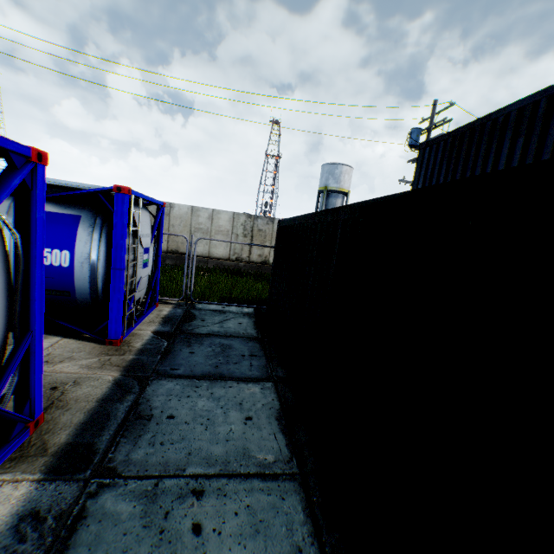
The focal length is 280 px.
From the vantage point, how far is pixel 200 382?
178 inches

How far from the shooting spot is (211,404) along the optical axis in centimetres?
398

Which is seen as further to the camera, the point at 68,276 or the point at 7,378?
the point at 68,276

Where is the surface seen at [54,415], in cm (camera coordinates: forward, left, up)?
(337, 270, -169)

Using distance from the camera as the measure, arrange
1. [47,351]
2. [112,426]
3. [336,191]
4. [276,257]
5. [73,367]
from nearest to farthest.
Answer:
[112,426] → [73,367] → [47,351] → [276,257] → [336,191]

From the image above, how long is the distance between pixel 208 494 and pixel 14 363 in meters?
2.29

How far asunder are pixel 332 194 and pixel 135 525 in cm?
3650

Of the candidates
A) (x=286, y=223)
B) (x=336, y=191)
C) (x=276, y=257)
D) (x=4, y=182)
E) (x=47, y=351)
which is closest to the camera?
(x=4, y=182)

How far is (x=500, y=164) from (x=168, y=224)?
15.1 meters

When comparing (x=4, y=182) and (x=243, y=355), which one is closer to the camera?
(x=4, y=182)

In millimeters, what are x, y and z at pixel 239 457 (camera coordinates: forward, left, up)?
(3119, 424, -2032)

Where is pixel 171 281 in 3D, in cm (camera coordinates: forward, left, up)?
(1109, 421, -19)

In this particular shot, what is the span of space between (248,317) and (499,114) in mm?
7902

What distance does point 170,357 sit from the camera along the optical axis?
5230mm

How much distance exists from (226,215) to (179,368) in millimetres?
12923

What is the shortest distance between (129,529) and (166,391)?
1973 mm

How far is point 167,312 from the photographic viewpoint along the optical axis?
25.6 ft

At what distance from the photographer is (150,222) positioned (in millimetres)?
7086

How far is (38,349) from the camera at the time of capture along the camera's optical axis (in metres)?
3.02

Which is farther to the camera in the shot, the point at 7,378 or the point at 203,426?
the point at 203,426

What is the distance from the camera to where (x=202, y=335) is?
21.2 feet

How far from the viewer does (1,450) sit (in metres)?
2.70

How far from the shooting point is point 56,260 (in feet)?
16.4
